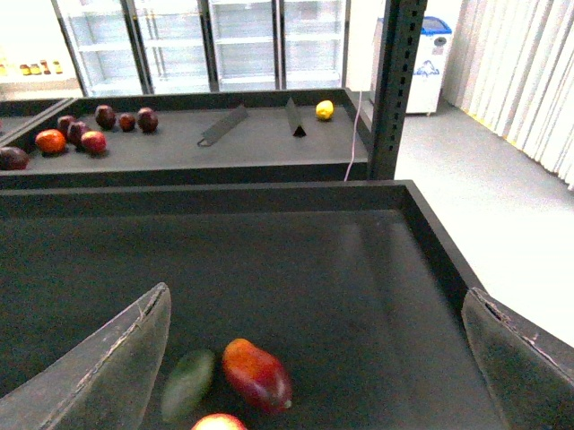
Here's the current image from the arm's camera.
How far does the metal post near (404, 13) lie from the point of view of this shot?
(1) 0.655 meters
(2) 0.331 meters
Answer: (1)
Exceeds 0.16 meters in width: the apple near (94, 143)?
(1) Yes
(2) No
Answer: (2)
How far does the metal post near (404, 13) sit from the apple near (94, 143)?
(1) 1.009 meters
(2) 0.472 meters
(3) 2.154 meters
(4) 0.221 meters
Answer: (1)
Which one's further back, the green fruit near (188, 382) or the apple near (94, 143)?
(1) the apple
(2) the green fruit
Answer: (1)
